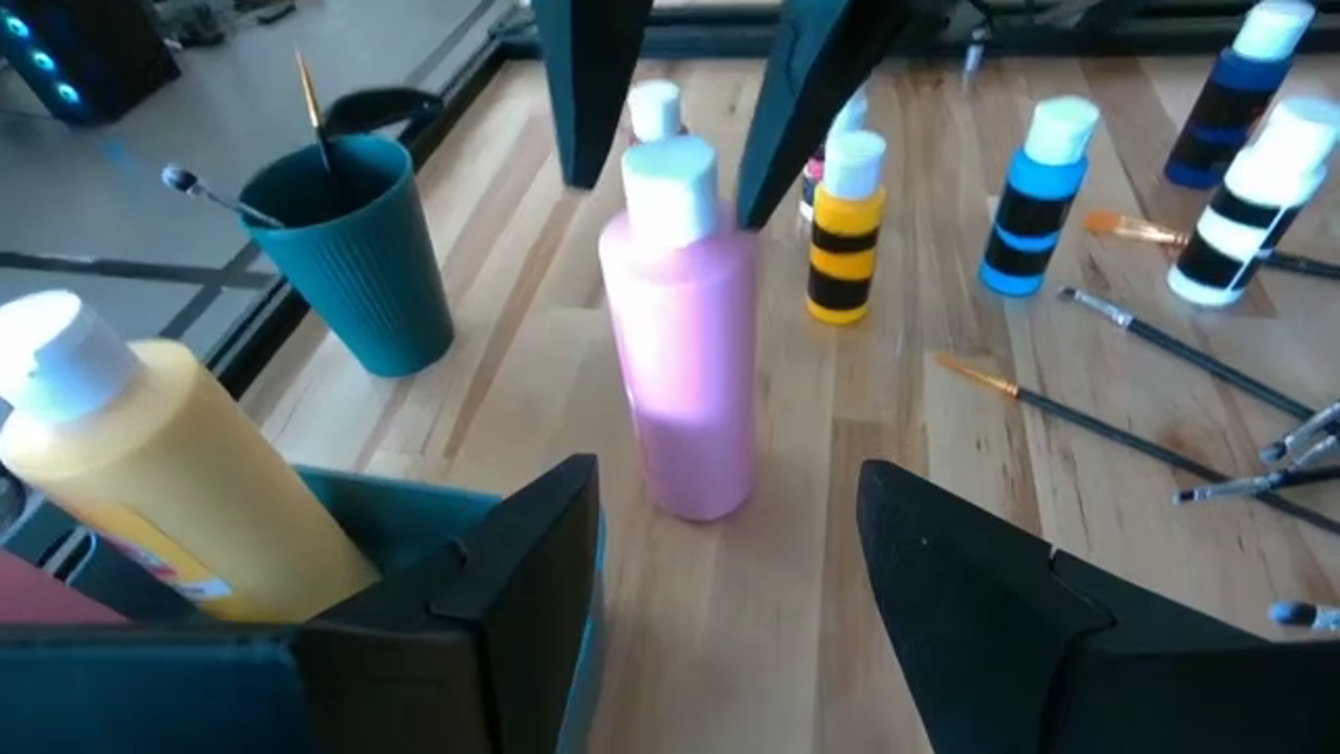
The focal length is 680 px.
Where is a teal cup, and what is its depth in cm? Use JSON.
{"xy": [344, 264], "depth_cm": 30.5}
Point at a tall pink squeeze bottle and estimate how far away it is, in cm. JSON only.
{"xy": [687, 367], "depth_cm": 22.1}
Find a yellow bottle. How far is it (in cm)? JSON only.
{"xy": [155, 482], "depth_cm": 17.8}
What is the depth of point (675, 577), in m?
0.280
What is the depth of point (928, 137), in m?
0.487
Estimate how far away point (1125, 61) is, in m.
0.533
